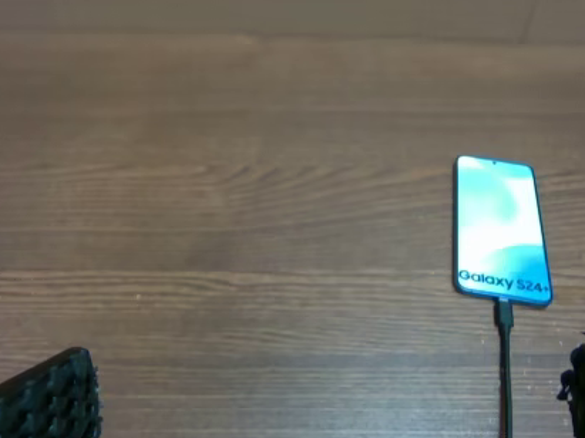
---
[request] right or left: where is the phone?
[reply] Right
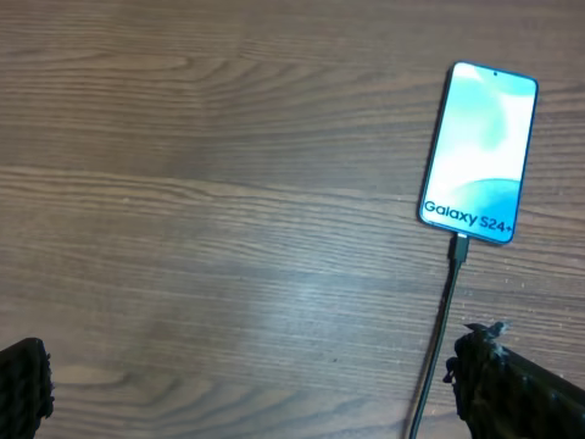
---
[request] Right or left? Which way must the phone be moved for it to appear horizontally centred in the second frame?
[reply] Left
